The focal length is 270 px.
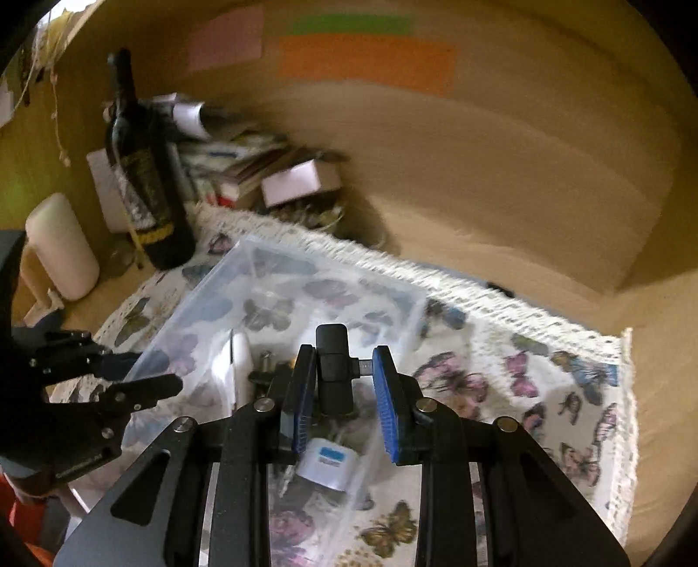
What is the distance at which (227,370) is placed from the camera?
173 mm

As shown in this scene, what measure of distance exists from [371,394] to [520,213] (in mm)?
261

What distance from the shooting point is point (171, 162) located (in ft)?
0.782

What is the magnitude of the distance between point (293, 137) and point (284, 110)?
4.2cm

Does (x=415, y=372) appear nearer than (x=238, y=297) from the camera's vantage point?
Yes

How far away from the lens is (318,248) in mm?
284

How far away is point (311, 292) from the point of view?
27.7cm

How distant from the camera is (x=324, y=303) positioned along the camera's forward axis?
0.268 m

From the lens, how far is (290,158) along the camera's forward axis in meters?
0.268

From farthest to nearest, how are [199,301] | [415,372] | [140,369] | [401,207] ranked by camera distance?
1. [401,207]
2. [415,372]
3. [199,301]
4. [140,369]

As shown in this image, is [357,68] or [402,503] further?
[357,68]

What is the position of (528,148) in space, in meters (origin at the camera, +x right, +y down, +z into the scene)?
(0.198, -0.151, 0.207)

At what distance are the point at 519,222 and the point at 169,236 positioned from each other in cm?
42.5

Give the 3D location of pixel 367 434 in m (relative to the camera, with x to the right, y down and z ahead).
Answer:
(0.020, 0.111, 0.185)

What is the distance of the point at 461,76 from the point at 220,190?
29.7cm

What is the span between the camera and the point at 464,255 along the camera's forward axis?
0.329m

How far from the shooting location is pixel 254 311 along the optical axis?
0.257 m

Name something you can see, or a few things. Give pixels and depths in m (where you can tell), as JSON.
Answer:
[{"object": "bin", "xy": [305, 266]}, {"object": "white bottle", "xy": [60, 244]}, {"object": "charger", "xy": [327, 467], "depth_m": 0.136}, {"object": "small black adapter", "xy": [333, 371], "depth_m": 0.116}]
